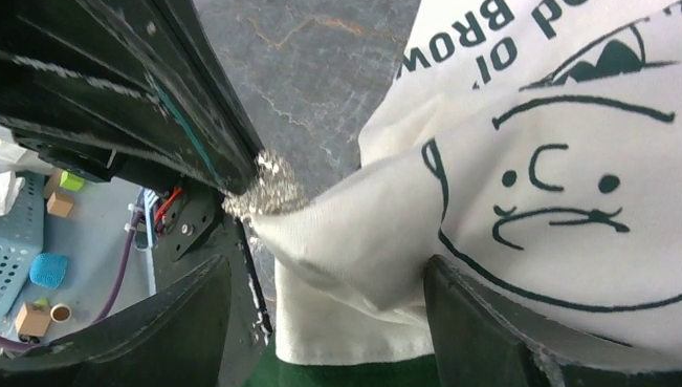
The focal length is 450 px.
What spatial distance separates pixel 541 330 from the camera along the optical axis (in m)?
0.084

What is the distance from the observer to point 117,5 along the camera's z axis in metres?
0.098

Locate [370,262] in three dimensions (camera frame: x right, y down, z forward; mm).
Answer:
(8, 20, 128)

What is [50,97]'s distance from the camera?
0.420 feet

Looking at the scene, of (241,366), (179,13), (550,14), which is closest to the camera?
(179,13)

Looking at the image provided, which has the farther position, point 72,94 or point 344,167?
point 344,167

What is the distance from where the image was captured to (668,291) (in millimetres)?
121

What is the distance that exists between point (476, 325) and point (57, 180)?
2.612 feet

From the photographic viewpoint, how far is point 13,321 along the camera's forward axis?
0.669 metres

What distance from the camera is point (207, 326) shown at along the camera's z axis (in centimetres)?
11.7

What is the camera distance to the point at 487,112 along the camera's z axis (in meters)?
0.135

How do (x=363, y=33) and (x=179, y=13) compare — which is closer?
(x=179, y=13)

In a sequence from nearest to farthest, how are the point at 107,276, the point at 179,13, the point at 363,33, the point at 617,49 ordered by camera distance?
the point at 179,13, the point at 617,49, the point at 363,33, the point at 107,276

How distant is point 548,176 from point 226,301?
0.333 ft

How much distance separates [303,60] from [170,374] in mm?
330

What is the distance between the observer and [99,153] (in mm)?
352

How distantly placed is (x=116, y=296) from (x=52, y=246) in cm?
27.8

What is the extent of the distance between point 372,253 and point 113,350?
0.239 feet

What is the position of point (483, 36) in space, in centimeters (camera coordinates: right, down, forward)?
(8.0, -8.8, 25.9)

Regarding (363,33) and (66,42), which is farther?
(363,33)

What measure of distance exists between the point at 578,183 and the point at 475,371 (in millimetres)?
63

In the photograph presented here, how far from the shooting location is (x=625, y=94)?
0.400 feet

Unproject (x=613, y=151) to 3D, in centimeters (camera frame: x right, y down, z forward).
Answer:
(7.3, -1.1, 12.2)
